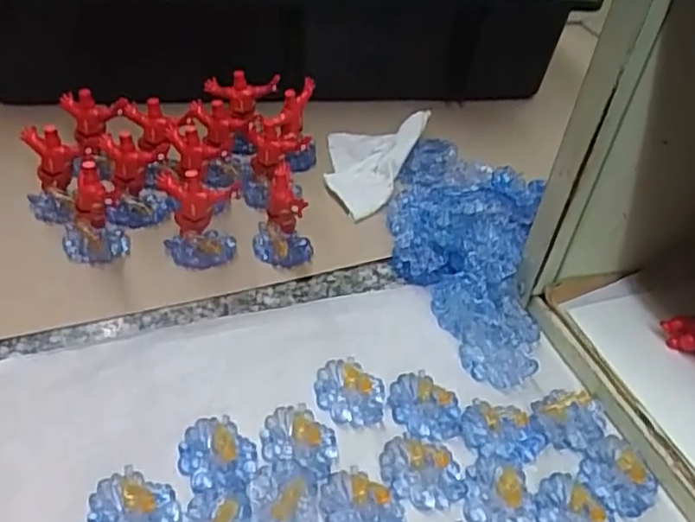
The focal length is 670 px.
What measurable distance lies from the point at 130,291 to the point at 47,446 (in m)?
0.11

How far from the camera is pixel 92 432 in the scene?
29.7 centimetres

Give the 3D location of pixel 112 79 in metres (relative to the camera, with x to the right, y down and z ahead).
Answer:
(-0.180, -0.139, 0.517)

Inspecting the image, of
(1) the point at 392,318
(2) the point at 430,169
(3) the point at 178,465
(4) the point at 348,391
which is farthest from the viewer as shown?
(2) the point at 430,169

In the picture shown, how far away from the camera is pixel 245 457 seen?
290mm

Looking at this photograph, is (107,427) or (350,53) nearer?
(107,427)

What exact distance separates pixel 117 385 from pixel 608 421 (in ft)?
0.76

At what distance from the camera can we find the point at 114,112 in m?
0.40

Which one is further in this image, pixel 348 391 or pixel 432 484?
pixel 348 391

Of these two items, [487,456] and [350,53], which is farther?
[350,53]

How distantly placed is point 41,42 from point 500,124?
1.110 feet

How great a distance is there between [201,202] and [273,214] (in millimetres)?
39

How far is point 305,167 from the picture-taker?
445 mm

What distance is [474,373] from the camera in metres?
0.34

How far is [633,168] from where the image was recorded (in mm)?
314

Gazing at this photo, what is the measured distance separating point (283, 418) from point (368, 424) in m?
0.04

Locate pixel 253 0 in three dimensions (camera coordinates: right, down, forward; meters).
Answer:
(-0.058, -0.162, 0.419)

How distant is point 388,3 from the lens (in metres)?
0.42

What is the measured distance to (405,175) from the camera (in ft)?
1.42

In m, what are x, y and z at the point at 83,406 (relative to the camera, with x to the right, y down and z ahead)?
(-0.120, 0.066, 0.307)

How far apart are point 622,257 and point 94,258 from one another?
11.14 inches

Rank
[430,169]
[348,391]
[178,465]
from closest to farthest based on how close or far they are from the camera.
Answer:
[178,465] < [348,391] < [430,169]

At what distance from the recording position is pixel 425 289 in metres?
0.37
